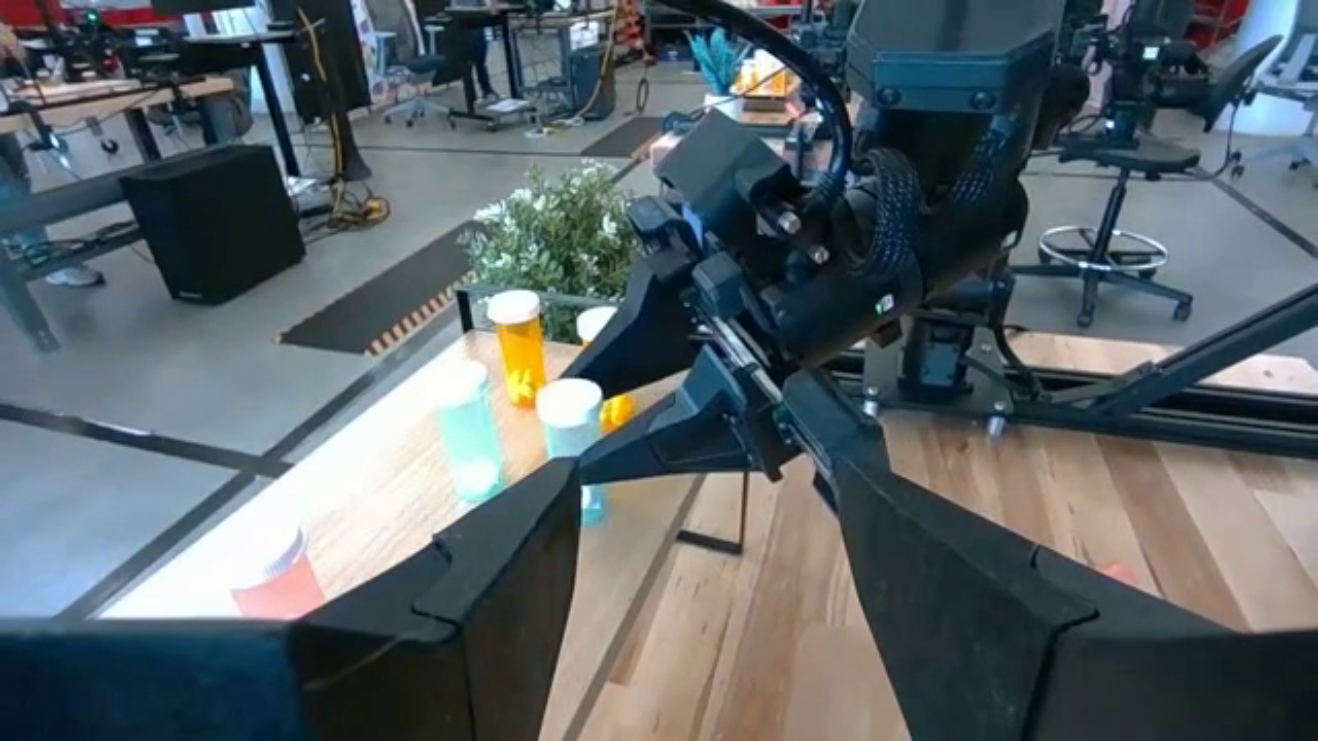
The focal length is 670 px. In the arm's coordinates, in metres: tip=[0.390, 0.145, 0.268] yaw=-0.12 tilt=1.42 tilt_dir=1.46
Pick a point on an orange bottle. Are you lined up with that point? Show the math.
Orange bottle: at (515, 346)
Where the gripper would land if lowered vertically: below the image
Error right in the image ≈ -0.095 m
Error up in the image ≈ 0.235 m
Image right, in the arm's axes = (cos(yaw), sin(yaw)) = (cos(-0.12), sin(-0.12)) = (0.993, -0.120)
Image up, in the arm's axes = (-sin(yaw), cos(yaw)) = (0.120, 0.993)
Move = error right * image right + error up * image up = -0.095 * (0.993, -0.120) + 0.235 * (0.120, 0.993) = (-0.066, 0.245) m
Target = tip + move = (0.390, 0.145) + (-0.066, 0.245) = (0.324, 0.390) m
Distance to move = sqrt((-0.066)^2 + 0.245^2) = 0.254 m
Lined up (within 0.02 m)? 0.254 >= 0.02, so no
